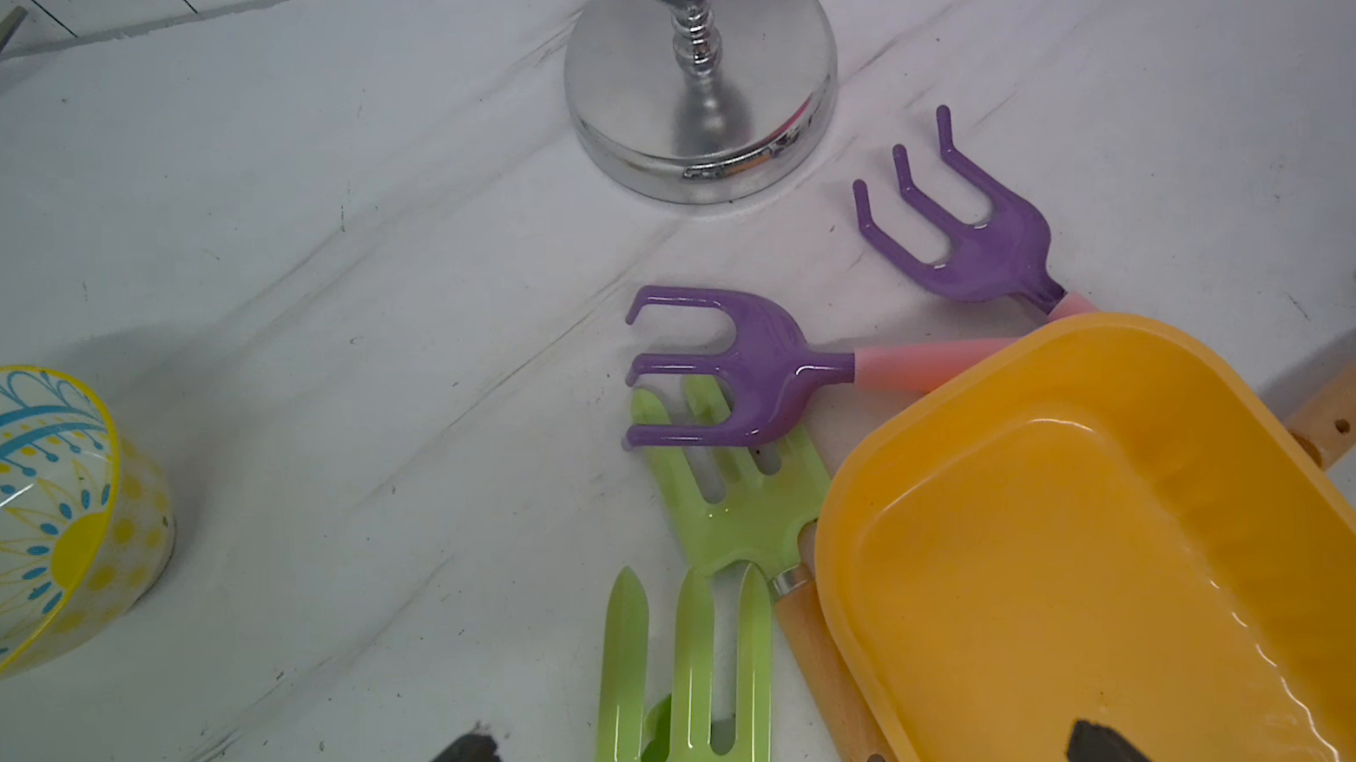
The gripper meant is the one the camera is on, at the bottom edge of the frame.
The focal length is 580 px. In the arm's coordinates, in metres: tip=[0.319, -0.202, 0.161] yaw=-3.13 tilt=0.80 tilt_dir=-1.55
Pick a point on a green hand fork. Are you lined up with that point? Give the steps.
Green hand fork: pixel (749, 527)
Going straight down, the gripper lands at: (768, 684)
Gap right in the image ≈ -0.008 m
Gap up in the image ≈ 0.057 m
Image right, in the arm's axes = (cos(yaw), sin(yaw)) = (cos(-3.13), sin(-3.13)) = (-1.000, -0.012)
Image up, in the arm's axes = (-sin(yaw), cos(yaw)) = (0.012, -1.000)
Move = gap right · image right + gap up · image up = -0.008 · (-1.000, -0.012) + 0.057 · (0.012, -1.000) = (0.009, -0.057) m
Target = tip + move = (0.319, -0.202) + (0.009, -0.057) = (0.328, -0.259) m
Length of the move = √(0.009² + (-0.057)²) = 0.058 m
Lined up (within 0.02 m)? 0.058 ≥ 0.02, so no
